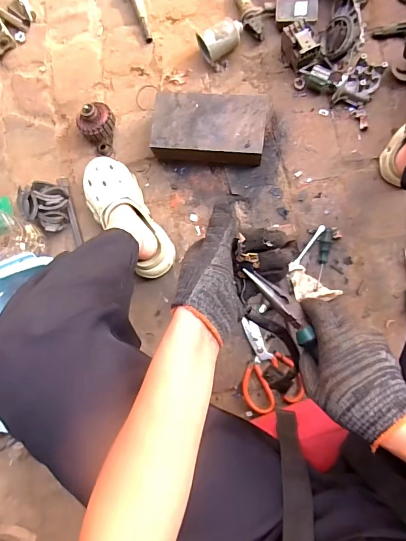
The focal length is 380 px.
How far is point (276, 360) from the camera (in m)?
0.742
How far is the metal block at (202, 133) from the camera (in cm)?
76.9
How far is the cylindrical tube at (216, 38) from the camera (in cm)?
77.5
